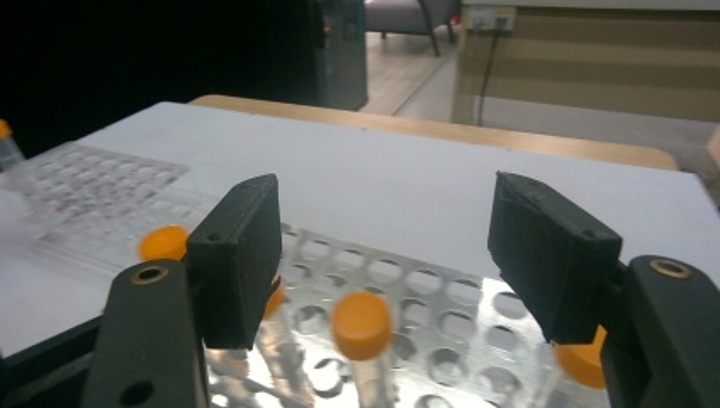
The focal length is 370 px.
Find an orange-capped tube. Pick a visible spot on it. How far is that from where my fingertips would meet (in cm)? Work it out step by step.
Where the fingertips would meet: pixel (388, 232), depth ~ 11.2 cm
Orange-capped tube: pixel (360, 320), depth ~ 12.0 cm
Forward = object depth - fingertip depth = 12.0 - 11.2 = 0.8 cm
Right of the fingertips ~ -0.8 cm
Down from the fingertips ~ 2.9 cm
Distance = sqrt(forward**2 + right**2 + down**2) = sqrt(0.8**2 + (-0.8)**2 + 2.9**2) = 3.1 cm
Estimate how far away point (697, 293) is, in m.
0.062
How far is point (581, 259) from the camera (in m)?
0.073
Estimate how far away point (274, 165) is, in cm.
46.5
